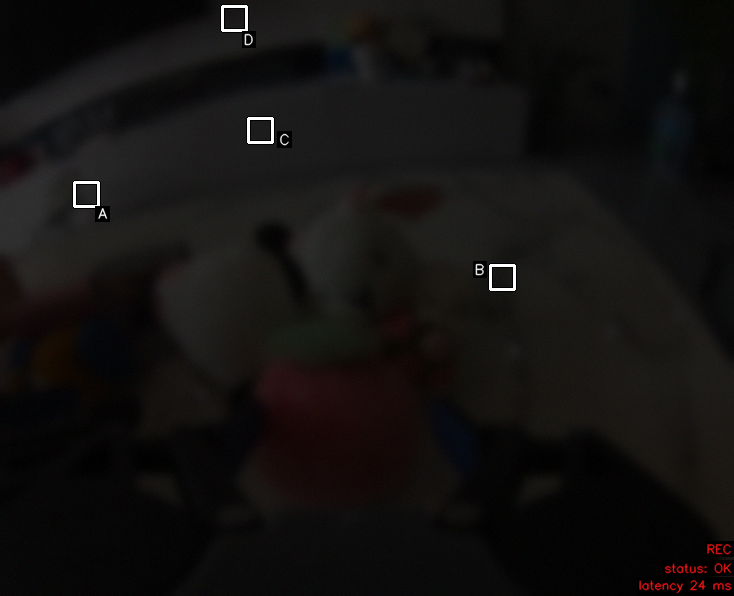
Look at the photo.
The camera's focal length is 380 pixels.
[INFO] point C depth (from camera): 1275mm
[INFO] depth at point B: 299mm
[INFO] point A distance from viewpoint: 1270mm
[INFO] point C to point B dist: 1252mm
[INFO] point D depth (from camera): 1154mm
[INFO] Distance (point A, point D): 961mm
